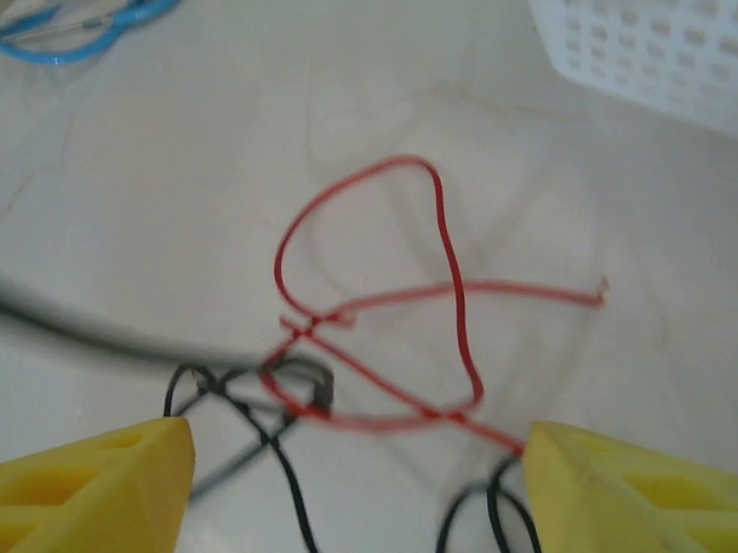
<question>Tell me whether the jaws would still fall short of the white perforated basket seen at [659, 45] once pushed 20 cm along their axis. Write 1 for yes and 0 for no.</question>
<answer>0</answer>
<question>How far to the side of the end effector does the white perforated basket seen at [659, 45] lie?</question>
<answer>Approximately 10.0 cm right.</answer>
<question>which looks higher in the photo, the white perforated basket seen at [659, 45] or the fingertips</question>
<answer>The white perforated basket seen at [659, 45] is higher in the photo.</answer>
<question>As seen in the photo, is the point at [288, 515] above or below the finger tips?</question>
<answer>The point at [288, 515] appears below the finger tips in the photo.</answer>
